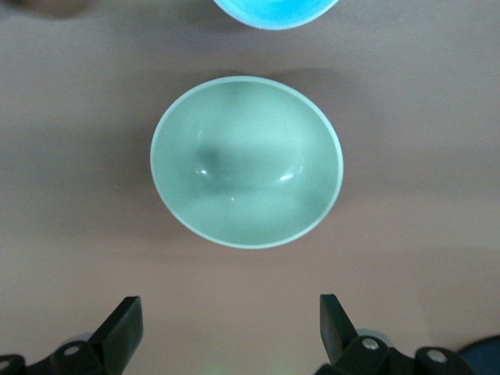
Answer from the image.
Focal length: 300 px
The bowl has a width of 137 millimetres.
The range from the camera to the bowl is 260 millimetres.
